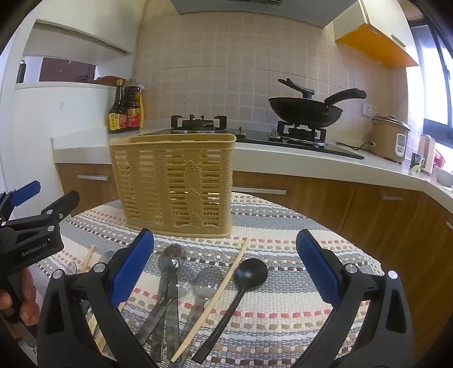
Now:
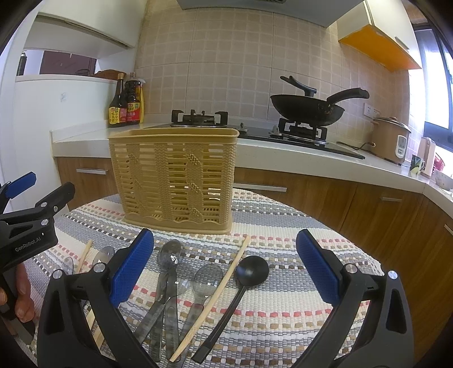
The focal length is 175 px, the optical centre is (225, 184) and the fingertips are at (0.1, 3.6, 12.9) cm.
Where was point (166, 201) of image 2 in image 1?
[166, 206]
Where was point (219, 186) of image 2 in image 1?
[218, 190]
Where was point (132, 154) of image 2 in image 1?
[132, 161]
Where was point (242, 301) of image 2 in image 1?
[241, 303]
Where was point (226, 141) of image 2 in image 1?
[223, 146]
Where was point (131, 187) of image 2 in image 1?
[132, 193]
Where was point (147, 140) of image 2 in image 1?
[146, 147]
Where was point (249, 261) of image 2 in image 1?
[249, 264]
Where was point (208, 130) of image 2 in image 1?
[206, 136]
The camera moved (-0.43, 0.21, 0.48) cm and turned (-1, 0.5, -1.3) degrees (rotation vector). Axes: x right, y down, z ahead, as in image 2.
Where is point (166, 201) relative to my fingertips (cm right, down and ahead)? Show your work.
In image 1: (166, 206)
Lens distortion: small
Corrected for the turn = (166, 206) rotated by (1, -0.5, 1.3) degrees = (164, 202)
Disparity in x = 164 - 166 = -2 px, too small to triangulate
Estimated depth: about 23.0 cm
Right of the camera: about -8.1 cm
Down from the camera: about 2.4 cm
From the fingertips = (right, down, depth) - fingertips = (-8.1, 2.4, 23.0) - (0.1, 3.6, 12.9) = (-8.2, -1.2, 10.1) cm
If I closed now, would that point be between the fingertips? no
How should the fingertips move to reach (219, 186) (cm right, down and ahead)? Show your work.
In image 1: (218, 190)
Lens distortion: small
Corrected for the turn = (218, 190) rotated by (1, -0.5, 1.3) degrees = (216, 187)
Disparity in x = 216 - 219 = -3 px, too small to triangulate
Estimated depth: about 22.2 cm
Right of the camera = (x - centre x) * depth / focal length = (219 - 225) * 22.2 / 175 = -0.8 cm
Down from the camera = (y - centre y) * depth / focal length = (186 - 184) * 22.2 / 175 = 0.3 cm
From the fingertips = (right, down, depth) - fingertips = (-0.8, 0.3, 22.2) - (0.1, 3.6, 12.9) = (-0.9, -3.3, 9.3) cm
If I closed now, would that point be between the fingertips? no
